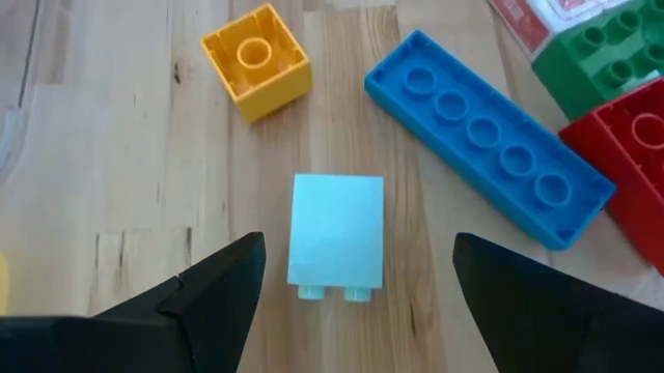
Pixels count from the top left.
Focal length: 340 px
Please tell me the depth of point x=45, y=116 as seen from the camera. Answer in inches. 5.7 inches
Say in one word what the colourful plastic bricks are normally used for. Building
distance camera the pale blue brick at x=337, y=237
Answer in inches. 4.5 inches
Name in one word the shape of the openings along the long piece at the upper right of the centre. Round
So how far is the small yellow brick at x=255, y=59 from the long blue brick at x=486, y=152, in inches? 3.8 inches
how far between point x=300, y=152 and point x=20, y=57
Answer in inches. 5.4 inches
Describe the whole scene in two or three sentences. Several colourful plastic building bricks lie on a light wooden surface, with a pale blue one near the middle between two dark gripper fingers. A yellow brick and a long blue brick lie further back, and green and red bricks are partly in view at the right. Part of something clear or translucent shows at the left edge.
